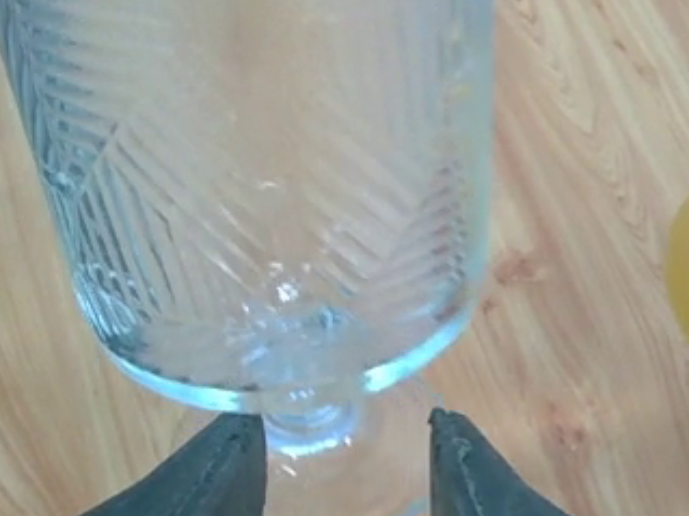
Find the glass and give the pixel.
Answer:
[232,106]

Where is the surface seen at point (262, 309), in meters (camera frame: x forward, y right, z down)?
(0.122, -0.011, 0.007)

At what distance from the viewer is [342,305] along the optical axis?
0.406ft

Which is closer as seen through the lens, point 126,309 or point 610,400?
point 126,309

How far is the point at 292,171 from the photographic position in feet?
0.367

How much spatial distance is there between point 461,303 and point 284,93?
0.047 metres

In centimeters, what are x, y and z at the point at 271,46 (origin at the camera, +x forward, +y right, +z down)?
(10.3, -0.8, -2.3)

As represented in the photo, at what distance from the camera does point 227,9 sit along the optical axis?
3.95 inches

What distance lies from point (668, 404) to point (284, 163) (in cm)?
42.0

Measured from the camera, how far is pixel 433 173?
12.1 cm

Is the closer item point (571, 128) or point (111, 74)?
point (111, 74)

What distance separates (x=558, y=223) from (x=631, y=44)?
17.5cm

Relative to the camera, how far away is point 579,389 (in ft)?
1.516

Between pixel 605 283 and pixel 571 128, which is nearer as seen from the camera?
pixel 605 283

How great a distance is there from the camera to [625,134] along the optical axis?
0.570m

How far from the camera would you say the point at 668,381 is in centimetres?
48.8

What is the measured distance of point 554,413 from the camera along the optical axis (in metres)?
0.449

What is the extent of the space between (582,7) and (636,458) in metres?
0.308
